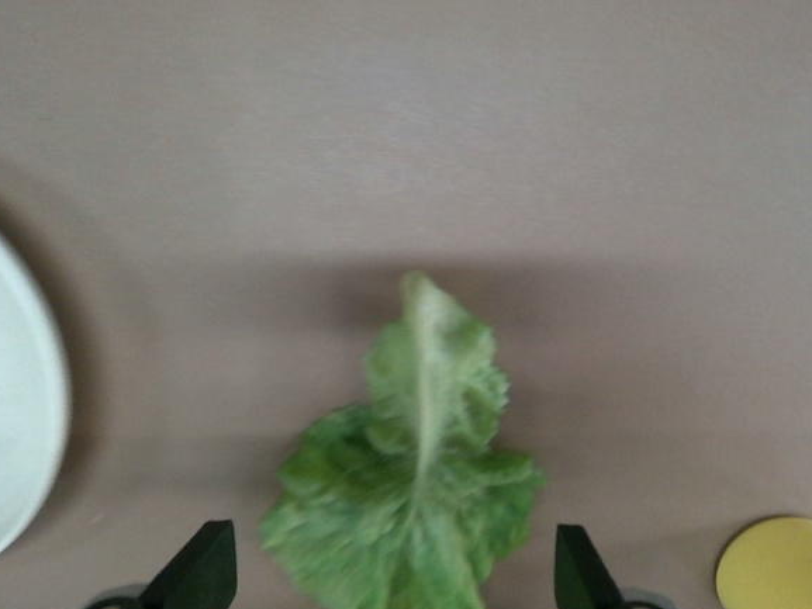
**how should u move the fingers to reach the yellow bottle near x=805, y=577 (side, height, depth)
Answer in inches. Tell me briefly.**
Estimate: 6.6 in right, 1.9 in down and 2.3 in forward.

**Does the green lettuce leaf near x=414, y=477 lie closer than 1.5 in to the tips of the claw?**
No

